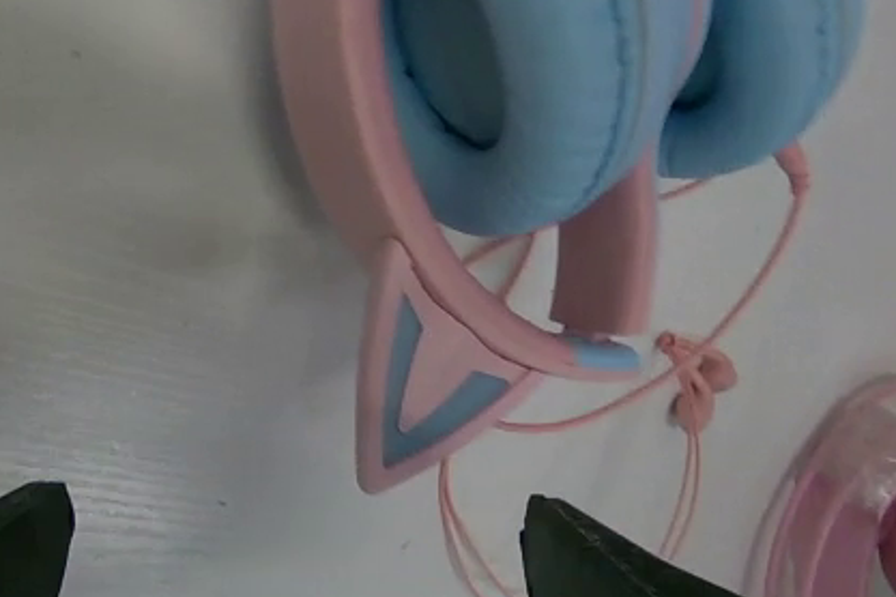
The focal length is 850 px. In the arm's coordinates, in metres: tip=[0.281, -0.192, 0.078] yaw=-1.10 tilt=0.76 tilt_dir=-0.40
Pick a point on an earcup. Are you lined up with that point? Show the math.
Earcup: at (546, 13)
Going straight down, the gripper lands at: (130, 386)
Error right in the picture ≈ 0.052 m
Error up in the picture ≈ 0.080 m
Picture right, in the arm's axes = (cos(yaw), sin(yaw)) = (cos(-1.10), sin(-1.10)) = (0.454, -0.891)
Picture up, in the arm's axes = (-sin(yaw), cos(yaw)) = (0.891, 0.454)
Move = error right × picture right + error up × picture up = 0.052 × (0.454, -0.891) + 0.080 × (0.891, 0.454) = (0.095, -0.010) m
Goal = tip + move = (0.281, -0.192) + (0.095, -0.010) = (0.376, -0.202) m
Length of the move = √(0.095² + (-0.010)²) = 0.096 m
Lined up (within 0.02 m)? 0.096 ≥ 0.02, so no
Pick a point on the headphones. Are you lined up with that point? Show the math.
Headphones: at (499, 61)
Going straight down, the gripper lands at: (130, 386)
Error right in the picture ≈ 0.052 m
Error up in the picture ≈ 0.072 m
Picture right, in the arm's axes = (cos(yaw), sin(yaw)) = (cos(-1.10), sin(-1.10)) = (0.454, -0.891)
Picture up, in the arm's axes = (-sin(yaw), cos(yaw)) = (0.891, 0.454)
Move = error right × picture right + error up × picture up = 0.052 × (0.454, -0.891) + 0.072 × (0.891, 0.454) = (0.088, -0.014) m
Goal = tip + move = (0.281, -0.192) + (0.088, -0.014) = (0.369, -0.206) m
Length of the move = √(0.088² + (-0.014)²) = 0.089 m
Lined up (within 0.02 m)? 0.089 ≥ 0.02, so no
